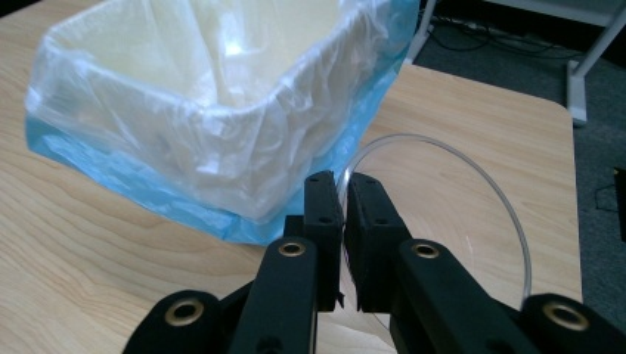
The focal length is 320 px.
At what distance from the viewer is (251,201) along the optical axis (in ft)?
0.536

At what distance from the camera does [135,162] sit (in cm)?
19.8

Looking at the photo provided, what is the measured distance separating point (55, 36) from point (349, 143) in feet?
0.643

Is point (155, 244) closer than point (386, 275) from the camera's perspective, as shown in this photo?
No

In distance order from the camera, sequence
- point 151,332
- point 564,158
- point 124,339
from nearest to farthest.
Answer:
point 151,332 < point 124,339 < point 564,158

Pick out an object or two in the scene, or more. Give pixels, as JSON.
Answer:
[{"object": "clear bag", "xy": [183, 140]}]

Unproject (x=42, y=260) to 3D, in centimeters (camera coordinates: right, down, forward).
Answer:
(-21.4, 6.6, 25.2)

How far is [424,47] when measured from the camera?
1.653 meters

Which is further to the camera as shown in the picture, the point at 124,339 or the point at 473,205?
the point at 473,205

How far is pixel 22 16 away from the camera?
0.496 m

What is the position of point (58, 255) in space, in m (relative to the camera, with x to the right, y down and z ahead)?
(-0.203, 0.063, 0.254)

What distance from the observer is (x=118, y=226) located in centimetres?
27.2

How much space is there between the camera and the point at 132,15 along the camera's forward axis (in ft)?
0.749

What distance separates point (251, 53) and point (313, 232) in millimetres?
241

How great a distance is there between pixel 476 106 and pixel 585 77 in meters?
1.661

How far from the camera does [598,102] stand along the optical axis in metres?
1.414

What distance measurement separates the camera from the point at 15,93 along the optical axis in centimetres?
38.2

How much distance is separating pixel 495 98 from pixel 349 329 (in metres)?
0.325
